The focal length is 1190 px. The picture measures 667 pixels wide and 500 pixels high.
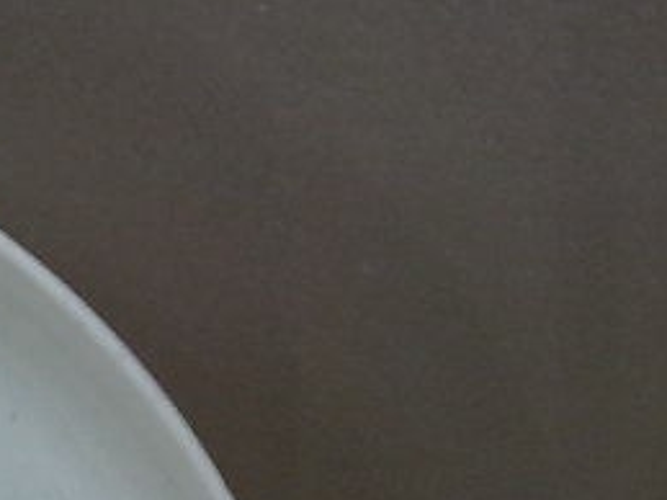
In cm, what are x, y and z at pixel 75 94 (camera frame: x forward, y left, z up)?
(16.5, 3.6, 2.2)

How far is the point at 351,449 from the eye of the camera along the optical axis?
169 mm

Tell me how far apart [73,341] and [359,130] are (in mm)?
49

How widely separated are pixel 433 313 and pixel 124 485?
0.160 feet

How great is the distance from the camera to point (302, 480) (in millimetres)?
169

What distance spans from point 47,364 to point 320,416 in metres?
0.039

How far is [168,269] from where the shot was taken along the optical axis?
16.7 cm

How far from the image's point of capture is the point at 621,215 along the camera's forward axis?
168 millimetres

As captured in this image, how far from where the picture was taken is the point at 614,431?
16.9 centimetres

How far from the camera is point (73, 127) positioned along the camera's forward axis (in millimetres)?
166

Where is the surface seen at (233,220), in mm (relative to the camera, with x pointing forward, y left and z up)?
(167, 14, 4)

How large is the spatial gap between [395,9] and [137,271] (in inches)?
1.99

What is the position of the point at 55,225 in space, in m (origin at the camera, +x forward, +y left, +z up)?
(0.166, 0.039, 0.004)

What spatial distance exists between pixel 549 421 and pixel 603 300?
1.8 centimetres

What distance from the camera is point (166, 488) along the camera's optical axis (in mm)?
157

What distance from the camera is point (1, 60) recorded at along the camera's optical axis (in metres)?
0.165

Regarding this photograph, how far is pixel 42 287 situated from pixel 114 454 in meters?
0.026

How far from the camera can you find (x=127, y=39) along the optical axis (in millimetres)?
165
